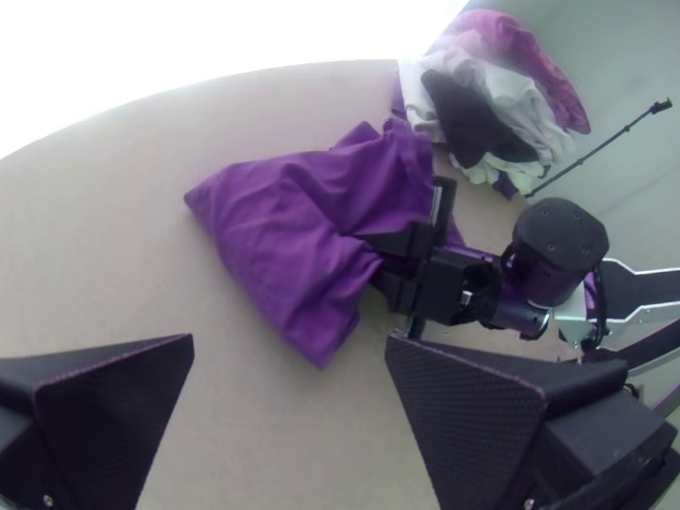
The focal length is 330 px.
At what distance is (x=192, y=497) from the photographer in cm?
18.8

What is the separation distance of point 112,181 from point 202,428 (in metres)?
0.239

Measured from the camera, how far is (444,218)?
27.0 cm

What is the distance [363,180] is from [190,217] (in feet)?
0.568

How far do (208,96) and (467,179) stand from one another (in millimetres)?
416

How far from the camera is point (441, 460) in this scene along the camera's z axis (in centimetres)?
7.4

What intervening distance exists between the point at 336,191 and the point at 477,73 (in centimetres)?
31.5

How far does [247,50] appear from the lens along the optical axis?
15.86 inches

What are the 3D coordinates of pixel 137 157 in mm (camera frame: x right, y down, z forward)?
(-198, -101, 269)

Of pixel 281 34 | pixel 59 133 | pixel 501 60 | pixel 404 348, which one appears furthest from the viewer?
pixel 281 34

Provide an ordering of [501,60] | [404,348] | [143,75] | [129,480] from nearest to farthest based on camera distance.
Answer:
[129,480] → [404,348] → [143,75] → [501,60]

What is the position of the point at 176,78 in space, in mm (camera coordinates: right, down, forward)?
(-195, -224, 326)

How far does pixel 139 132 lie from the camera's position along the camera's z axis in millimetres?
278

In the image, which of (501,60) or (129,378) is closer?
(129,378)

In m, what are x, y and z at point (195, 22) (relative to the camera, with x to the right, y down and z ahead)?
(-0.212, -0.377, 0.384)

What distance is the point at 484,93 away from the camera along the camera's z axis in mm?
417

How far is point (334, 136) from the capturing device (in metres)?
0.401

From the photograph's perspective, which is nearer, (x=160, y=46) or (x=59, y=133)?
(x=59, y=133)

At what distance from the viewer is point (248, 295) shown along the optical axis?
276 millimetres

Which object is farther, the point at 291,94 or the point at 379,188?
the point at 291,94

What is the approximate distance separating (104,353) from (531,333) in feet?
0.939

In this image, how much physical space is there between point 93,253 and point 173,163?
0.120 metres

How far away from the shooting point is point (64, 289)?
0.197 m
